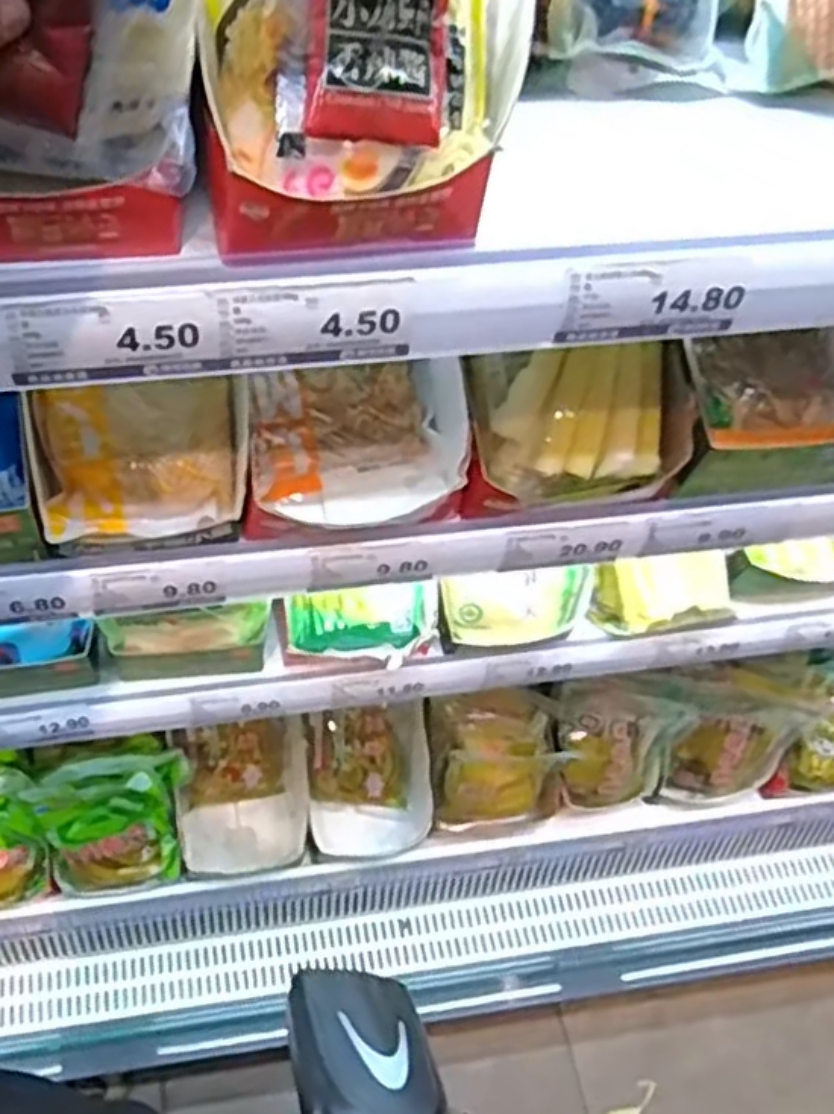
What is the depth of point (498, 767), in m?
1.040
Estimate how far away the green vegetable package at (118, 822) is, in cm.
101.0
